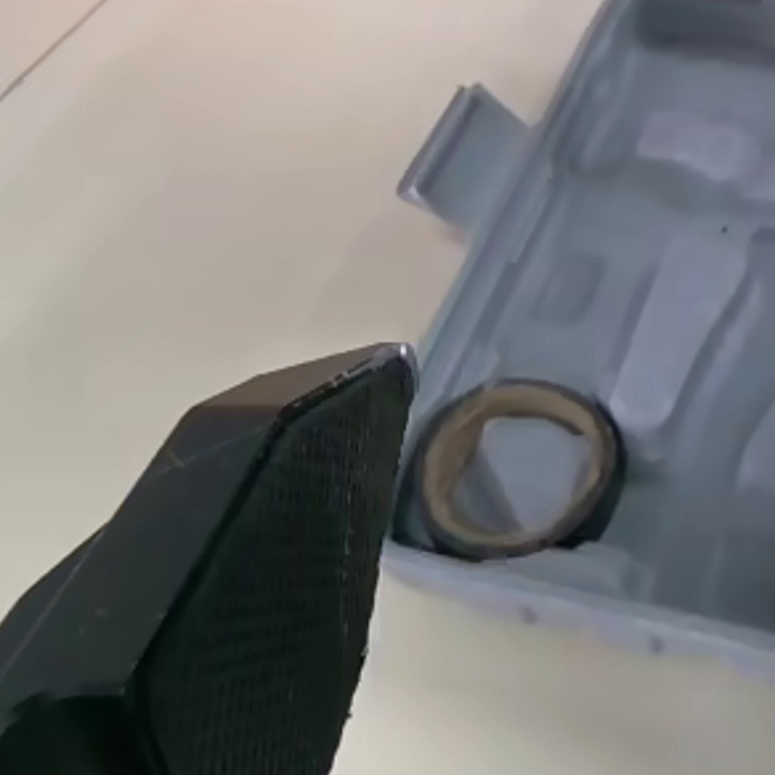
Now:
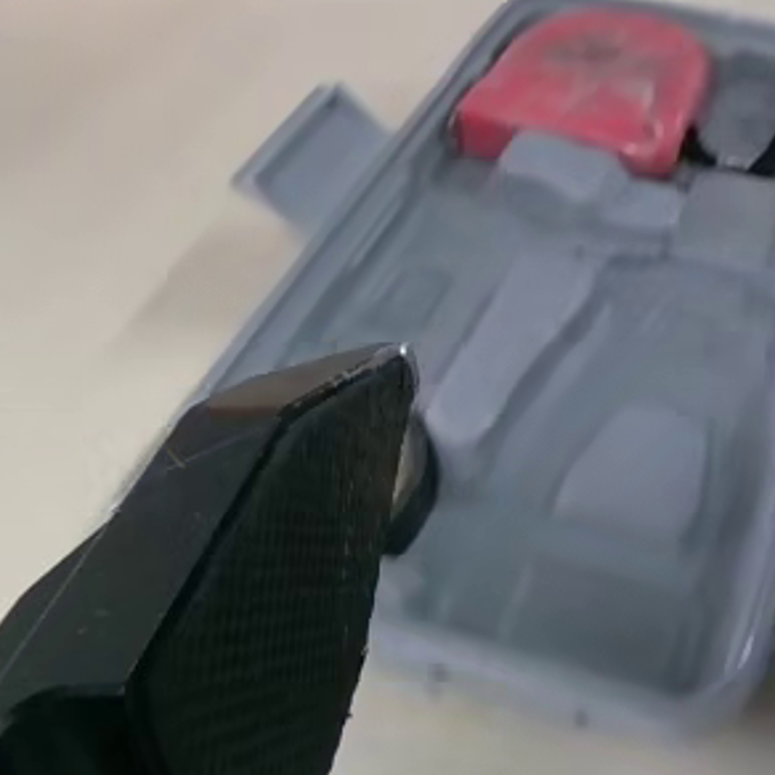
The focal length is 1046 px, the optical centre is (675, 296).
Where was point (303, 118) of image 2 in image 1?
[451, 122]
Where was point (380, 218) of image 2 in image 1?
[531, 213]
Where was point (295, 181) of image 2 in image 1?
[453, 185]
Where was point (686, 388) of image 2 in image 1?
out of view
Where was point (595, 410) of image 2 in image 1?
[763, 385]
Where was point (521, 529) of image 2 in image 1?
[711, 505]
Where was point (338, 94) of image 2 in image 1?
[478, 95]
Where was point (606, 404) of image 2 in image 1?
[772, 379]
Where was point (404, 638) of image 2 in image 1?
[628, 618]
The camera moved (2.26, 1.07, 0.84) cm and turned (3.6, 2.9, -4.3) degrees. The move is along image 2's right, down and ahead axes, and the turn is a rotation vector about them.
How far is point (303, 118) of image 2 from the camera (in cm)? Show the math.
Same point in image 1: (451, 122)
Lens distortion: small
Corrected for the turn = (451, 122) rotated by (-3.6, -2.9, 4.3) degrees = (409, 169)
Shift in x = 409 - 303 = 106 px
Pixels from centre = 409 - 675 = -266 px
Depth = (focal length * move right - pixels from centre * move ahead) / shift = (1046 * 2.26 - (-266) * 0.84) / 106 = (2363.96 - (-223.44)) / 106 = 2587.4 / 106 = 24.4 cm
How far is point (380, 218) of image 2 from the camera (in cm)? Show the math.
Same point in image 1: (531, 213)
Lens distortion: small
Corrected for the turn = (531, 213) rotated by (-3.6, -2.9, 4.3) degrees = (481, 266)
Shift in x = 481 - 380 = 101 px
Pixels from centre = 481 - 675 = -194 px
Depth = (focal length * move right - pixels from centre * move ahead) / shift = (1046 * 2.26 - (-194) * 0.84) / 101 = (2363.96 - (-162.96)) / 101 = 2526.92 / 101 = 25.0 cm
